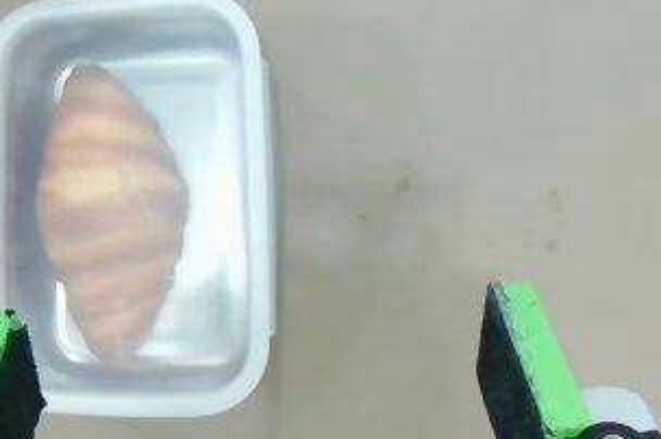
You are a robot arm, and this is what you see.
1. If the robot turned its wrist camera as little as possible so that the container at (x=183, y=51) ended up dead centre, would it turn right or left?
left
2. Because of the container at (x=183, y=51), which side of the frame is the safe lane, left or right?
right
